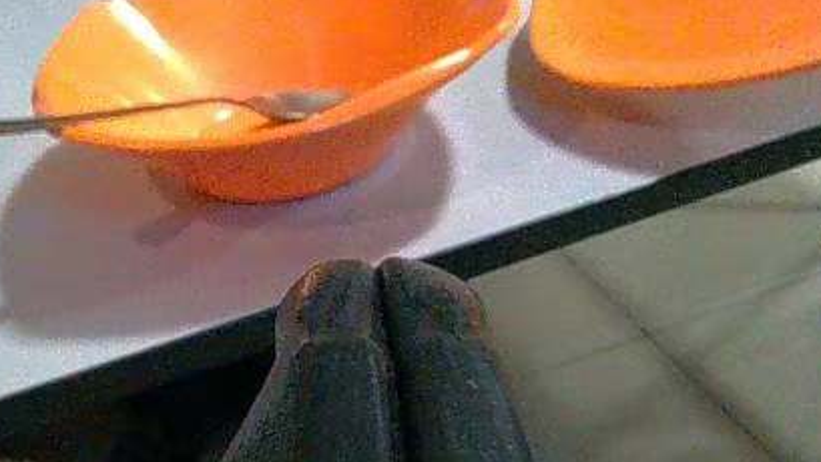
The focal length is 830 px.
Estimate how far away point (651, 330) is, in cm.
115.2
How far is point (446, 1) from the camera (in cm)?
33.6
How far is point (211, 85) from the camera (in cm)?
36.6
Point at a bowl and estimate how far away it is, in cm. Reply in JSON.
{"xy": [282, 61], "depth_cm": 37.2}
